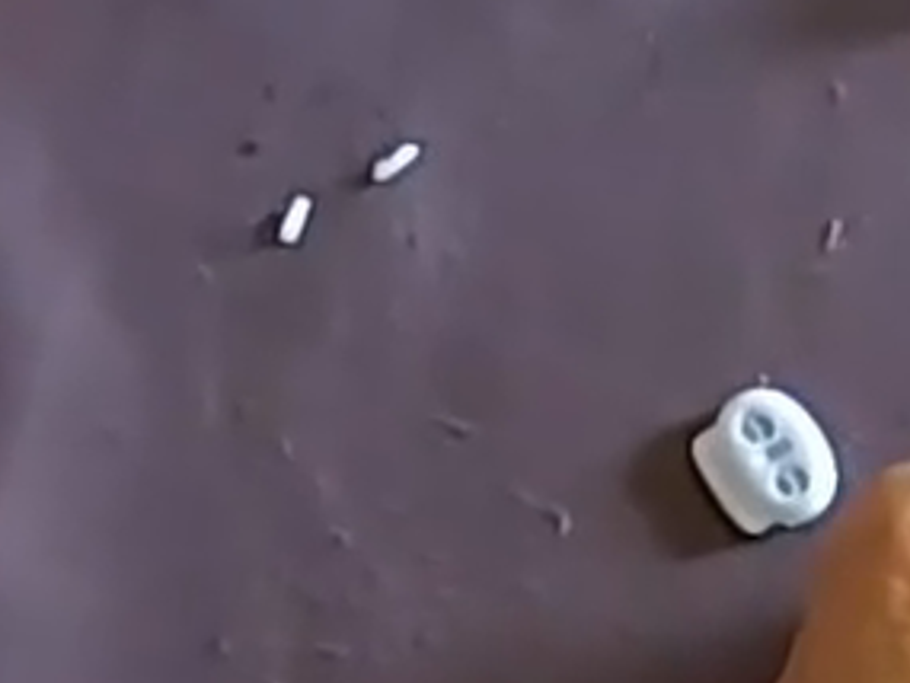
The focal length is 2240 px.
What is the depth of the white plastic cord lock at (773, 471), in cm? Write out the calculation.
Opposite edges: (721, 405), (812, 525)
Real size ~ 2.4 cm
Size in the image = sqrt((812 - 721)**2 + (525 - 405)**2) = 151 px
Distance = focal length * real size / size in the image = 2240 * 2.4 / 151 = 35.6 cm
